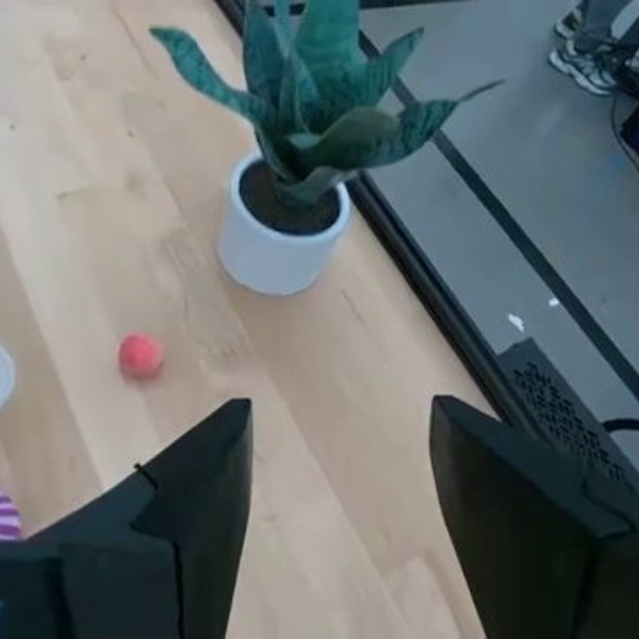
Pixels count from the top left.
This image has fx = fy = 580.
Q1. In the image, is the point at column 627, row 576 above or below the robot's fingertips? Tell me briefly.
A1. In the image, the point at column 627, row 576 is below the robot's fingertips.

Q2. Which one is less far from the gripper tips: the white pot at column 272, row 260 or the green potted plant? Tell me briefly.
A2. The green potted plant is nearest.

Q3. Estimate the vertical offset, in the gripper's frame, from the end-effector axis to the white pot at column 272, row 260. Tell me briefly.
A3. Shift 5.3 cm down.

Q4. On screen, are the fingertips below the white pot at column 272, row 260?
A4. Yes.

